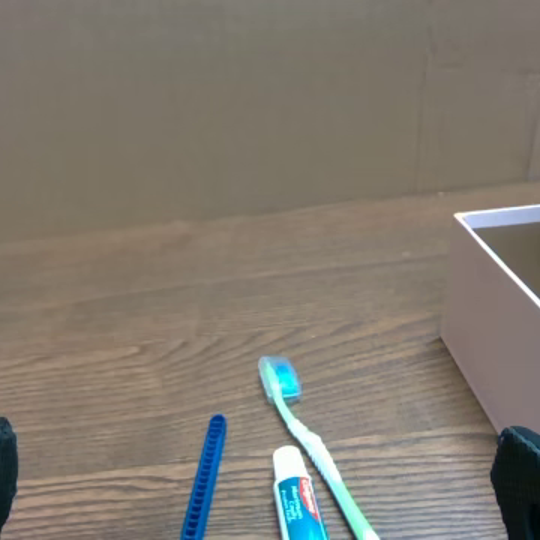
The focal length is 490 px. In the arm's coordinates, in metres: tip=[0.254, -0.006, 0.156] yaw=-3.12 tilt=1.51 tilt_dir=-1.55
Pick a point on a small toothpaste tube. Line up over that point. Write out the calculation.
Small toothpaste tube: pixel (299, 503)
Going straight down, the gripper lands: below the image
Gap right in the image ≈ 0.009 m
Gap up in the image ≈ 0.087 m
Image right, in the arm's axes = (cos(yaw), sin(yaw)) = (cos(-3.12), sin(-3.12)) = (-1.000, -0.022)
Image up, in the arm's axes = (-sin(yaw), cos(yaw)) = (0.022, -1.000)
Move = gap right · image right + gap up · image up = 0.009 · (-1.000, -0.022) + 0.087 · (0.022, -1.000) = (-0.007, -0.087) m
Target = tip + move = (0.254, -0.006) + (-0.007, -0.087) = (0.247, -0.093) m
Length of the move = √((-0.007)² + (-0.087)²) = 0.087 m
Lined up already (within 0.02 m)? 0.087 ≥ 0.02, so no
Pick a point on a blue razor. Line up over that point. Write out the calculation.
Blue razor: pixel (201, 480)
Going straight down, the gripper lands: below the image
Gap right in the image ≈ -0.045 m
Gap up in the image ≈ 0.114 m
Image right, in the arm's axes = (cos(yaw), sin(yaw)) = (cos(-3.12), sin(-3.12)) = (-1.000, -0.022)
Image up, in the arm's axes = (-sin(yaw), cos(yaw)) = (0.022, -1.000)
Move = gap right · image right + gap up · image up = -0.045 · (-1.000, -0.022) + 0.114 · (0.022, -1.000) = (0.048, -0.113) m
Target = tip + move = (0.254, -0.006) + (0.048, -0.113) = (0.302, -0.119) m
Length of the move = √(0.048² + (-0.113)²) = 0.123 m
Lined up already (within 0.02 m)? 0.123 ≥ 0.02, so no
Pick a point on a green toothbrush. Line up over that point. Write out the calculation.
Green toothbrush: pixel (303, 428)
Going straight down, the gripper lands: below the image
Gap right in the image ≈ 0.015 m
Gap up in the image ≈ 0.144 m
Image right, in the arm's axes = (cos(yaw), sin(yaw)) = (cos(-3.12), sin(-3.12)) = (-1.000, -0.022)
Image up, in the arm's axes = (-sin(yaw), cos(yaw)) = (0.022, -1.000)
Move = gap right · image right + gap up · image up = 0.015 · (-1.000, -0.022) + 0.144 · (0.022, -1.000) = (-0.012, -0.144) m
Target = tip + move = (0.254, -0.006) + (-0.012, -0.144) = (0.242, -0.150) m
Length of the move = √((-0.012)² + (-0.144)²) = 0.144 m
Lined up already (within 0.02 m)? 0.144 ≥ 0.02, so no
